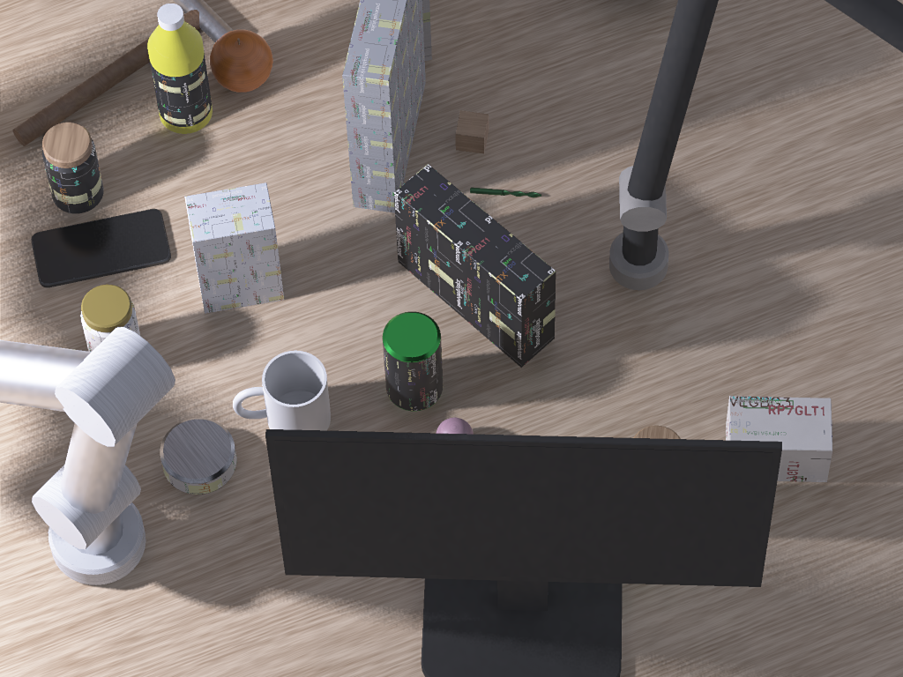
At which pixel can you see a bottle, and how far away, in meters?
(179, 72), 3.742 meters

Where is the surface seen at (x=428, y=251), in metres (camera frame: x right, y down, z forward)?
(-0.027, -0.100, 3.663)

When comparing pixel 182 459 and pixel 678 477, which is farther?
pixel 182 459

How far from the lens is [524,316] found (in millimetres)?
3584

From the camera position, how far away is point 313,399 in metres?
3.56

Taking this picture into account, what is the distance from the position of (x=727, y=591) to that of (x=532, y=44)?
0.78m

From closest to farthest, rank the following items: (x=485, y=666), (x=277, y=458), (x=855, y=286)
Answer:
(x=277, y=458)
(x=485, y=666)
(x=855, y=286)

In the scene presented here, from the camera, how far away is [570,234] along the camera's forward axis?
377.1 cm

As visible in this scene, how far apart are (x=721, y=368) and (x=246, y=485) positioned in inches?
22.30

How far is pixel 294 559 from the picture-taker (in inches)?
133.92

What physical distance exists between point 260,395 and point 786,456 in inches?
23.42

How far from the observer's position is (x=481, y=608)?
351.7 centimetres

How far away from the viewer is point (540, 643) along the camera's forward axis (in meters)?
3.49

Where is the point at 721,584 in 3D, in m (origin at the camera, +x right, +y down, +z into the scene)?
(0.291, 0.264, 3.417)

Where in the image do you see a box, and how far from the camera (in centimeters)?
[789, 427], 354.8 centimeters

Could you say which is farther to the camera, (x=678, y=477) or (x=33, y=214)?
(x=33, y=214)

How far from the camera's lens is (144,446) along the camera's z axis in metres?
3.64

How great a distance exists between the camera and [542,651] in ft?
11.45

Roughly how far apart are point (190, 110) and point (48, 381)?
0.75m
